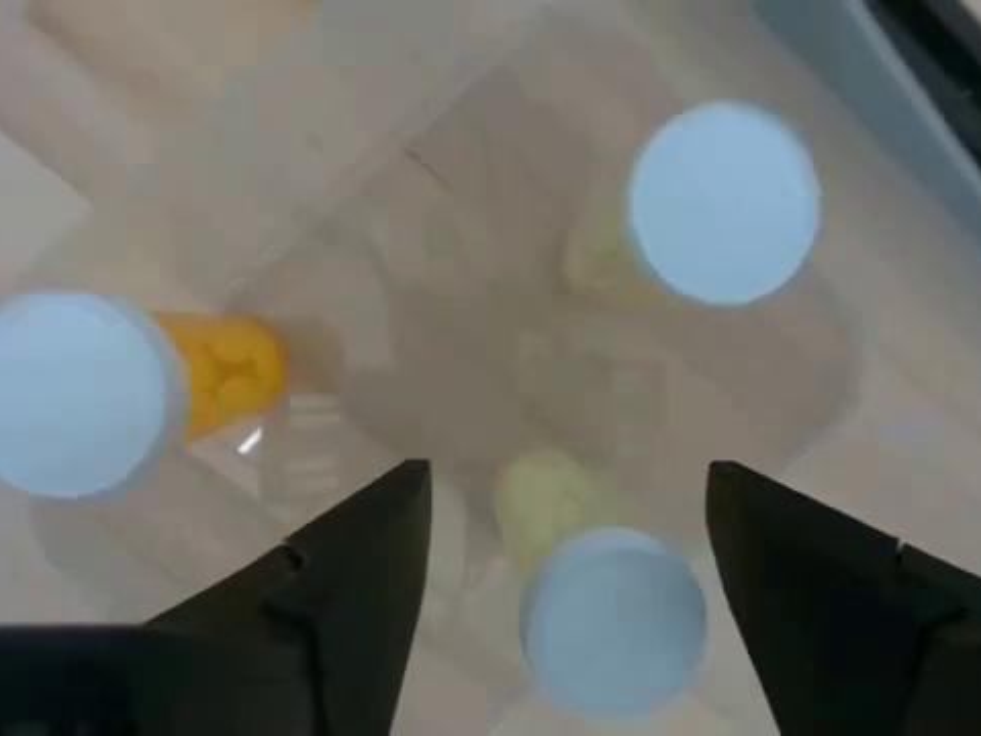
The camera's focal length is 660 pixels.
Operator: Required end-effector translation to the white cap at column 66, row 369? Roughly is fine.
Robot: left: 70 millimeters, then up: 26 millimeters, then back: 16 millimeters
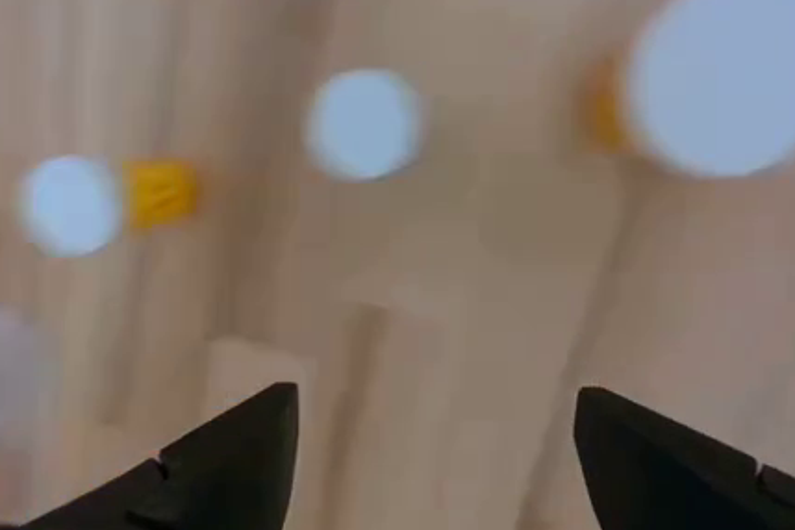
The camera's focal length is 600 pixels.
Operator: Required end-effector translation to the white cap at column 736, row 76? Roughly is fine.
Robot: right: 67 millimeters, then up: 60 millimeters, then forward: 47 millimeters
